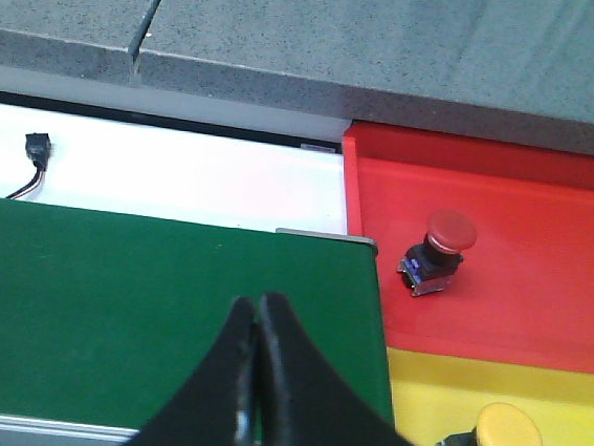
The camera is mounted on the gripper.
> In this wrist-camera image, is the black connector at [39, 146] closer to the camera than the yellow button at [506, 434] or farther from it?
farther
> Is the black connector to the right of the red tray at [515, 305] or to the left of it, in the image?
left
> Which is true of the yellow button at [506, 434] compared with the red tray at [515, 305]: it is farther from the camera, or it is closer to the camera?
closer
> Horizontal direction for moving the yellow tray at [439, 390] to the black connector? (left/right)
left
> Is the yellow button at [506, 434] located up or down from the black connector, as seen in the picture?
down
